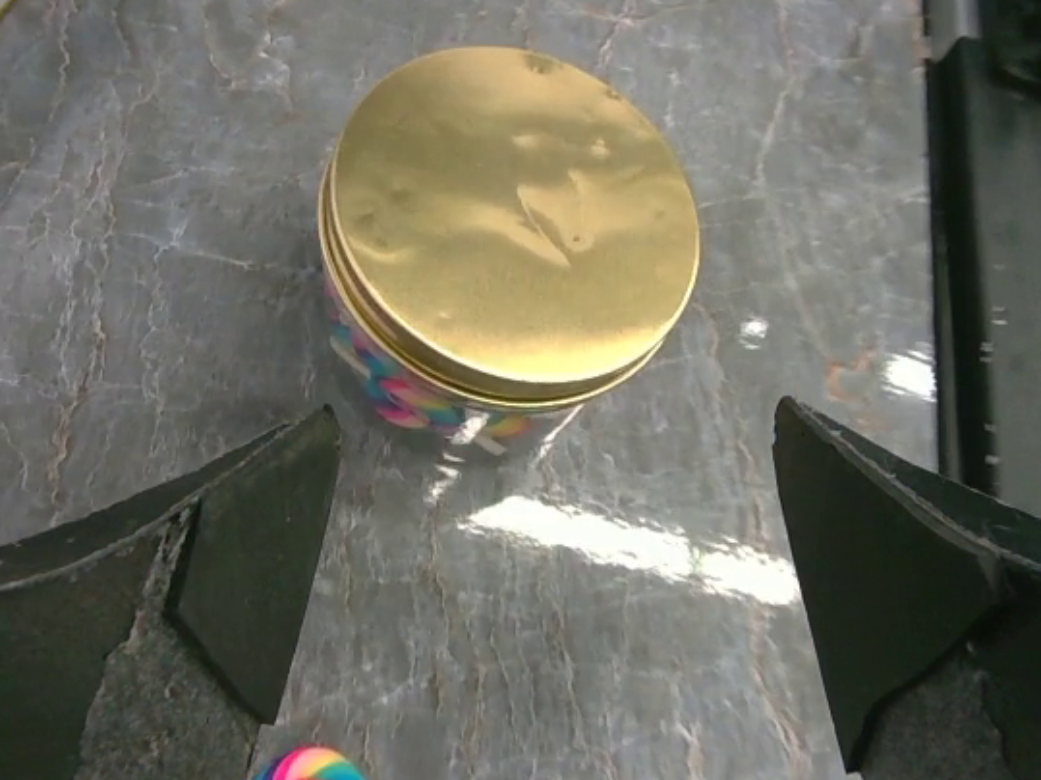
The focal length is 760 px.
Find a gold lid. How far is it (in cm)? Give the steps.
Location: (516, 221)
Edge pixels: (340, 139), (680, 309)
Size in the image = √((680 - 340)² + (309 - 139)²) = 380 px
Real size ≈ 7.9 cm
Depth = focal length × real size / size in the image = 760 × 7.9 / 380 = 15.8 cm
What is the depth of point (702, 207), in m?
0.268
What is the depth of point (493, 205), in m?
0.158
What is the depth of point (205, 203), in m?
0.217
